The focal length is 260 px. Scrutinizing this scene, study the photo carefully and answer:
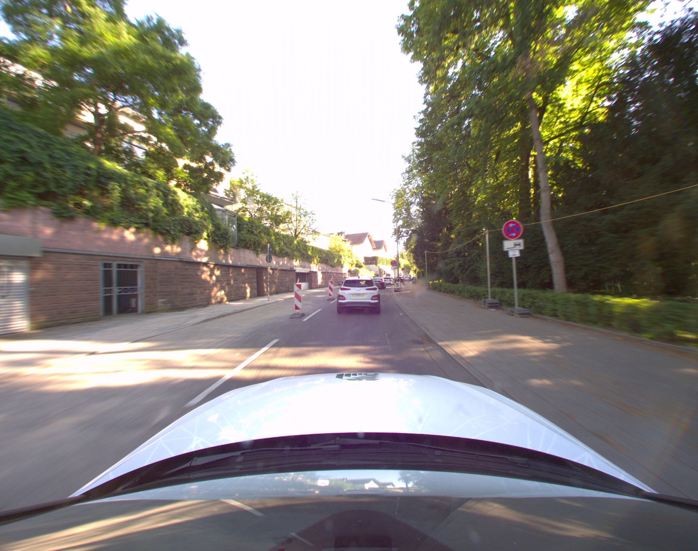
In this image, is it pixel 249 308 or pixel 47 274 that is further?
pixel 249 308

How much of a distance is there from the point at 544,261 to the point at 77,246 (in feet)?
54.8

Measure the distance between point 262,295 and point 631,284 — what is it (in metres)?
20.6

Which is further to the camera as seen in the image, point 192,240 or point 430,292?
point 430,292

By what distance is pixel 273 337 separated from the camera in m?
6.95

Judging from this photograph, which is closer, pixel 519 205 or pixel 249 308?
pixel 249 308

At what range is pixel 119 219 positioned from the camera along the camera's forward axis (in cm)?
1002

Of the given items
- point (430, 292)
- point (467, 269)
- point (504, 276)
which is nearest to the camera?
point (504, 276)

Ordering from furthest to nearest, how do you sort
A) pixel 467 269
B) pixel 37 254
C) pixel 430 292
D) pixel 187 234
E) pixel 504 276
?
pixel 430 292, pixel 467 269, pixel 187 234, pixel 504 276, pixel 37 254

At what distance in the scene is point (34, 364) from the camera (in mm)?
5078

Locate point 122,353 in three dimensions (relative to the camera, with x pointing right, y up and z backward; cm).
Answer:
(-514, -175, -580)

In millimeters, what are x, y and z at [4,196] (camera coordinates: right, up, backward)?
(-9817, 2163, -7349)

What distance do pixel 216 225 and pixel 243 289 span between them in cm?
444

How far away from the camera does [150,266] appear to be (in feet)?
36.7

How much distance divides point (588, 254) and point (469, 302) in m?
4.80

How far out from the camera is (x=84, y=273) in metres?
8.84

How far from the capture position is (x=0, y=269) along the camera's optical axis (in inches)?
274

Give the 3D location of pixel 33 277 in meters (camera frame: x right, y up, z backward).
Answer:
(-9.31, -0.09, -7.60)

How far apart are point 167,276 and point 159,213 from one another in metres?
2.73

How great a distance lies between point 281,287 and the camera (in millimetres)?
24241

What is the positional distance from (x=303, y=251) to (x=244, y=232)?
504 inches

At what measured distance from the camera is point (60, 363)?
5.12m

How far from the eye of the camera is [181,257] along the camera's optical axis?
42.3 feet
